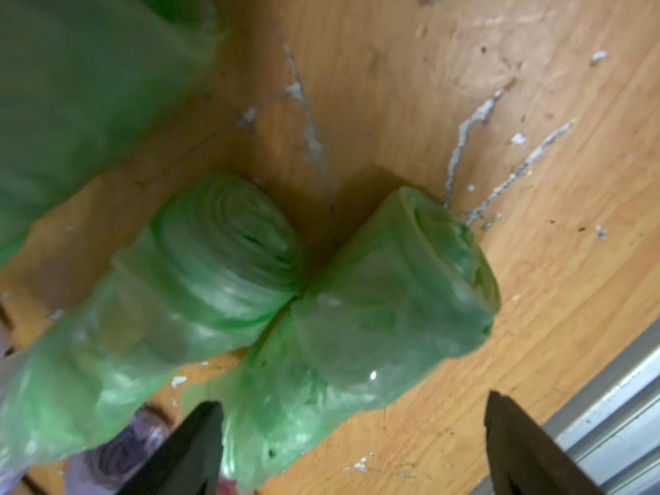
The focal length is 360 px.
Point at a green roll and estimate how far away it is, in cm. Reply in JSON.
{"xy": [398, 309], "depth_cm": 7.3}
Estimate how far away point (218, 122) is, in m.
0.092
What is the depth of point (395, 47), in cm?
8.1
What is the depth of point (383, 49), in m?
0.081
